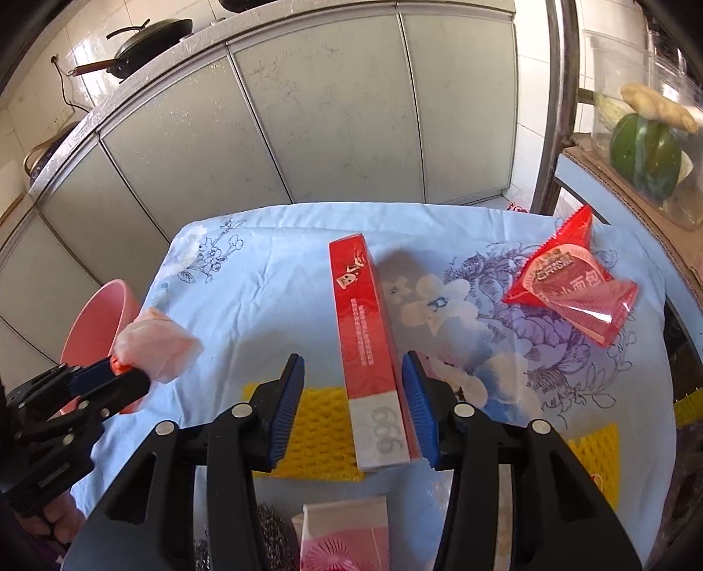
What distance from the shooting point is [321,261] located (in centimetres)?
21.7

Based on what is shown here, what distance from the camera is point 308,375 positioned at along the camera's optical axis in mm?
166

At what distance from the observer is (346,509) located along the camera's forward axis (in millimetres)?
94

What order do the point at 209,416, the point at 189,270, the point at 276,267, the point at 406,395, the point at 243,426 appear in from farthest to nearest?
the point at 189,270 > the point at 276,267 > the point at 209,416 > the point at 406,395 > the point at 243,426

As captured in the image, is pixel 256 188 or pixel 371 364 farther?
pixel 256 188

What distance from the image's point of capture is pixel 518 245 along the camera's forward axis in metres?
0.168

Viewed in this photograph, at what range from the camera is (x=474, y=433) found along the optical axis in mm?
64

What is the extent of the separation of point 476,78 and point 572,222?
0.702 meters

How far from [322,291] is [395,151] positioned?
2.030ft

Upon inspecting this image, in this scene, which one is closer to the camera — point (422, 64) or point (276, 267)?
point (276, 267)

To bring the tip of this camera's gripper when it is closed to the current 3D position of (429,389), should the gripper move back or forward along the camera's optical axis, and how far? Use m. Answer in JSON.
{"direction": "back", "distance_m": 0.041}

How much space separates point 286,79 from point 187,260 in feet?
1.574

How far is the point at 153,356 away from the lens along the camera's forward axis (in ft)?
0.389

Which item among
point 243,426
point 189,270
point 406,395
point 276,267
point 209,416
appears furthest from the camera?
point 189,270

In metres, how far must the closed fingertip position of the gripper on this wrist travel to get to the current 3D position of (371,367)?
0.011

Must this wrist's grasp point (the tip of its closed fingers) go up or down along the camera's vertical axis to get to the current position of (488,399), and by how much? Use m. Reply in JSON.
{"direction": "down", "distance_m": 0.027}

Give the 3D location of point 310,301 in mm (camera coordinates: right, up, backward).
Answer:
(-31, -9, -200)

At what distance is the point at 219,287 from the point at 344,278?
0.467ft

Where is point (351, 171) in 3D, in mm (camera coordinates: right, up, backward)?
(-2, 322, -689)

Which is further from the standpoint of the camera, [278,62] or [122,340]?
[278,62]

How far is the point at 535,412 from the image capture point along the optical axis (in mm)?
119

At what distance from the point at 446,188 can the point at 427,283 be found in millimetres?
748

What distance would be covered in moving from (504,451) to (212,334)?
0.706 feet

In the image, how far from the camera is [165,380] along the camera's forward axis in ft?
0.418

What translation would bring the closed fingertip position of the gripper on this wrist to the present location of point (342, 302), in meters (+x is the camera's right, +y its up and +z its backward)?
(-0.007, 0.030, -0.016)

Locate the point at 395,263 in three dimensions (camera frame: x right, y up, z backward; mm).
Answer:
(32, 19, -198)

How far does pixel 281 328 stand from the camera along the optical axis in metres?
0.191
